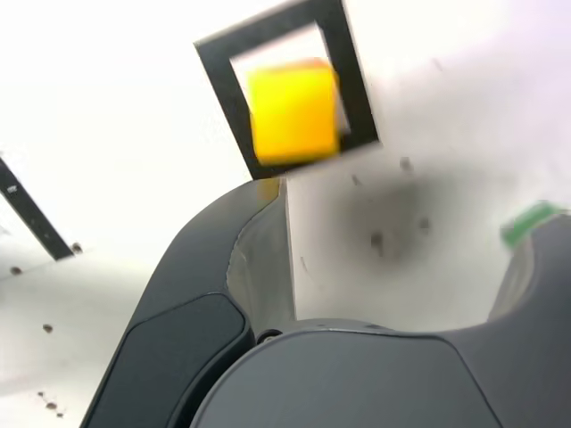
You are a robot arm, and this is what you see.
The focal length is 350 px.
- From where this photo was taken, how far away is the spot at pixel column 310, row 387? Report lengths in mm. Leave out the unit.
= 55
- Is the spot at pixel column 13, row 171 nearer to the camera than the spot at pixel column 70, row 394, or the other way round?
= spot at pixel column 13, row 171
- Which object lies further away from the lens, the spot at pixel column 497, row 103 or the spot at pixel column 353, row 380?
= spot at pixel column 497, row 103
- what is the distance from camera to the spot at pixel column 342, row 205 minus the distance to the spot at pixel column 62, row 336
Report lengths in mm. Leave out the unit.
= -65
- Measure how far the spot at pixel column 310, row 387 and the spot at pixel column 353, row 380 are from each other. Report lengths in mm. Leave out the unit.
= 7
